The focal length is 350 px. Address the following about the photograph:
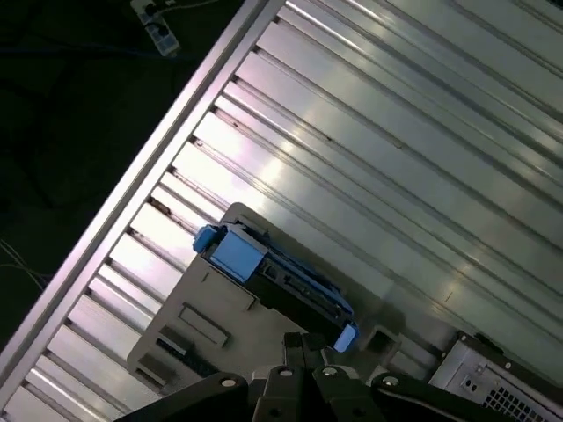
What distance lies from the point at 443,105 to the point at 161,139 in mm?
307

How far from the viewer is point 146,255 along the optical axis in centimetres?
37.5

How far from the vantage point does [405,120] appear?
1.224ft

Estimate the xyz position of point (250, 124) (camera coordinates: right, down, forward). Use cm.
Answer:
(-3.2, -9.8, 37.8)

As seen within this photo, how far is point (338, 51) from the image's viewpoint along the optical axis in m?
0.379

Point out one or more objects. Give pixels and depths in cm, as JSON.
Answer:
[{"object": "disk", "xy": [283, 279], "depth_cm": 21.5}]

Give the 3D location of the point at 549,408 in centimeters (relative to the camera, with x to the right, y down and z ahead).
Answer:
(18.5, 13.3, 23.7)

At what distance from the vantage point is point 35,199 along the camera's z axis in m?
1.230

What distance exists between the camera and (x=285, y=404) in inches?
3.66

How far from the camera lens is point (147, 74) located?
122.9 cm

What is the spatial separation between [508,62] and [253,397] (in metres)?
0.427

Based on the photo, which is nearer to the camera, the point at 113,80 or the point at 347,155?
the point at 347,155

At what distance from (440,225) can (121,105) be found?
1195 millimetres

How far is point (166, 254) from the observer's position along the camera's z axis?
0.377 metres

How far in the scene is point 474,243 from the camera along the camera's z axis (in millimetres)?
369

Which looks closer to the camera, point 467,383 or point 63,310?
point 467,383

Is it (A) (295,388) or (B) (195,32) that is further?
(B) (195,32)

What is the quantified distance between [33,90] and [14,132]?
0.163 m
